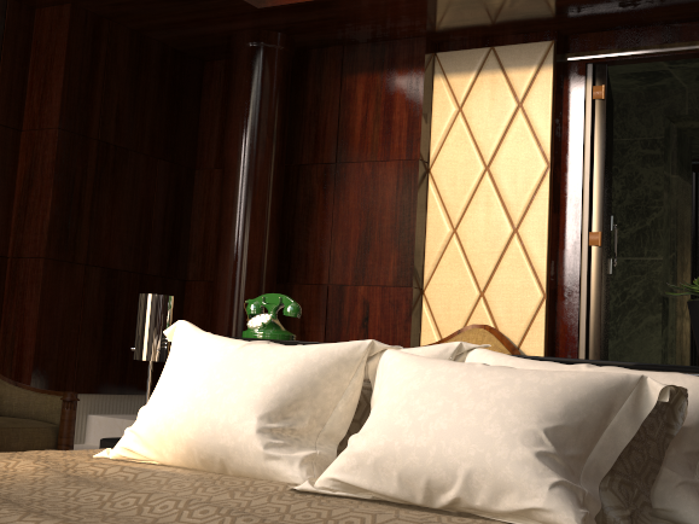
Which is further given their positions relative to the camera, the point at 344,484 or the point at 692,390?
the point at 692,390

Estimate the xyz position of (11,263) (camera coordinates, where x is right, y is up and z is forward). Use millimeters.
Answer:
(-1579, -11, 4912)

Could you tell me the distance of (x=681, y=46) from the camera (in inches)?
188

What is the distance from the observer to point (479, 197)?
199 inches

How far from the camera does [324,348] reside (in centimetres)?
207

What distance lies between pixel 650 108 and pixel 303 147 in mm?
2187

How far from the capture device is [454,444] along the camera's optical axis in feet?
5.79

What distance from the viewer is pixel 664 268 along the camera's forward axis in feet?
20.4

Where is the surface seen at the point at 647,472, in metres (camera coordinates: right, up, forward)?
(0.51, -0.36, 1.90)

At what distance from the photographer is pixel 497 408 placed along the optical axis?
5.84 ft

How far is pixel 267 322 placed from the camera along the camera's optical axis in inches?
117

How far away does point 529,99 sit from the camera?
4.99 meters

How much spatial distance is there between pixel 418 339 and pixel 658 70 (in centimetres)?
211

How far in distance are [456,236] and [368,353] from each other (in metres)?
3.04

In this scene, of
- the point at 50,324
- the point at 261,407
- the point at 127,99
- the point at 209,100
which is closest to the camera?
the point at 261,407

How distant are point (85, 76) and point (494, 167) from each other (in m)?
1.99

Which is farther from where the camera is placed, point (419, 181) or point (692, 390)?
point (419, 181)

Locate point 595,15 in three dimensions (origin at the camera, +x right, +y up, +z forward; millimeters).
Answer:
(1083, 1090, 4758)

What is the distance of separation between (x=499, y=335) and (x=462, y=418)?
3.06 meters

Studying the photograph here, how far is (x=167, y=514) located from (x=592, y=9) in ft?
12.2

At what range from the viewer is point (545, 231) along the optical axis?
16.0ft

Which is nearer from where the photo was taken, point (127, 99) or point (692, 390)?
point (692, 390)

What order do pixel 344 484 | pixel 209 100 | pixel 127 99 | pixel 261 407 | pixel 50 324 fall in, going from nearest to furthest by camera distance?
pixel 344 484, pixel 261 407, pixel 50 324, pixel 127 99, pixel 209 100
